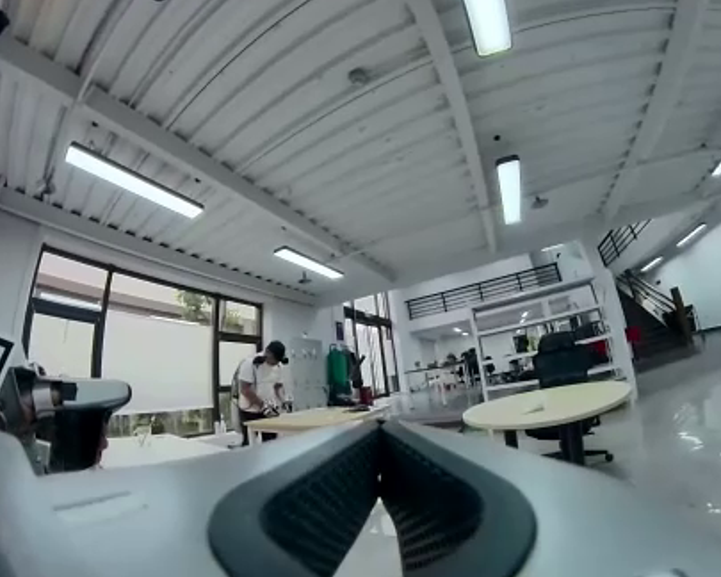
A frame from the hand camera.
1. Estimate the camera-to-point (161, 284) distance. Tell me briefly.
It's roughly 12 feet from the lens.
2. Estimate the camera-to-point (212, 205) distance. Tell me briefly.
It's roughly 9 feet from the lens.
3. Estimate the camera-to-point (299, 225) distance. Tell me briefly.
It's roughly 10 feet from the lens.
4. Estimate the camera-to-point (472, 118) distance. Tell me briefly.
It's roughly 6 feet from the lens.
